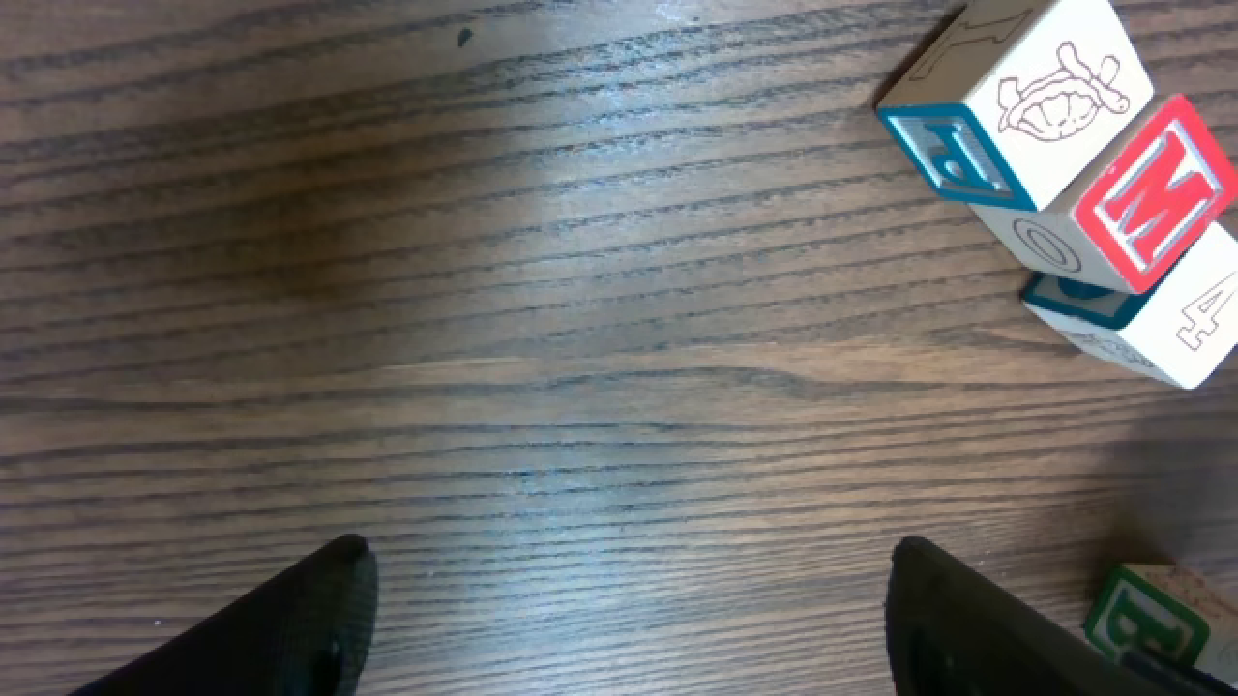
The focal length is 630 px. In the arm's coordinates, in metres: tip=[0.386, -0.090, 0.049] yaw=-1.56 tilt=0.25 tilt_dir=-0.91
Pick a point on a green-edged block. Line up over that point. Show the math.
Green-edged block: pixel (1163, 611)
Where the gripper would land: (568, 420)
Offset right in the image: about 0.177 m
Offset up in the image: about -0.070 m
Image right, in the arm's axes = (cos(yaw), sin(yaw)) = (cos(-1.56), sin(-1.56)) = (0.011, -1.000)
Image up, in the arm's axes = (-sin(yaw), cos(yaw)) = (1.000, 0.011)
Move = offset right * image right + offset up * image up = 0.177 * (0.011, -1.000) + (-0.070) * (1.000, 0.011) = (-0.068, -0.178) m
New position = tip + move = (0.386, -0.090) + (-0.068, -0.178) = (0.318, -0.268) m
Length of the move = sqrt((-0.068)^2 + (-0.178)^2) = 0.191 m
Lined up before moving (within 0.02 m)? 0.191 >= 0.02, so no
